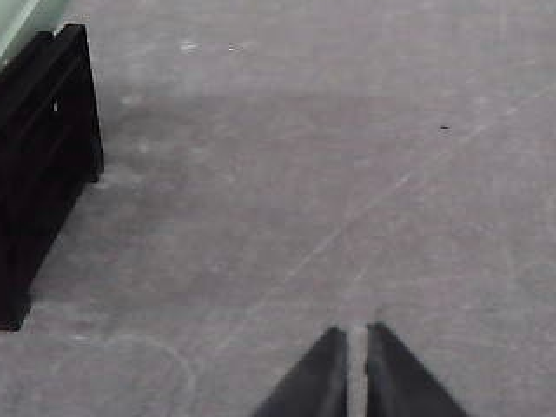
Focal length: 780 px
### please estimate depth for point (120, 270)
A. 66.6 centimeters
B. 34.5 centimeters
B. 34.5 centimeters

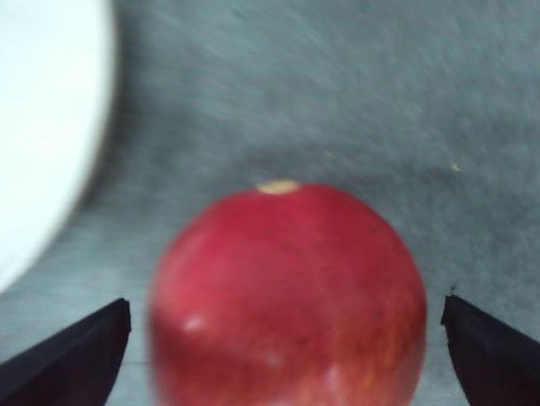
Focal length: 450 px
### please estimate depth for point (62, 96)
A. 31.7 centimeters
B. 6.3 centimeters
C. 18.5 centimeters
D. 10.8 centimeters
C. 18.5 centimeters

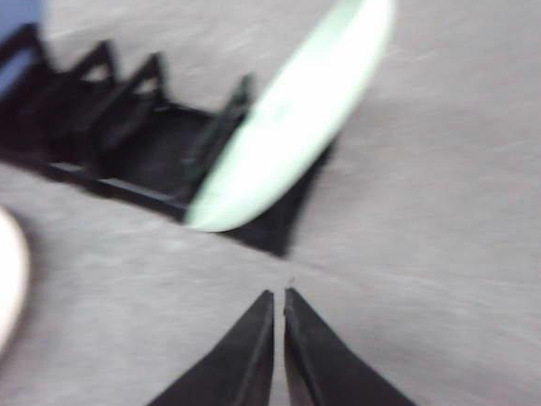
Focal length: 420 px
### please estimate depth for point (353, 345)
A. 28.8 centimeters
B. 88.2 centimeters
C. 154.4 centimeters
D. 50.4 centimeters
A. 28.8 centimeters

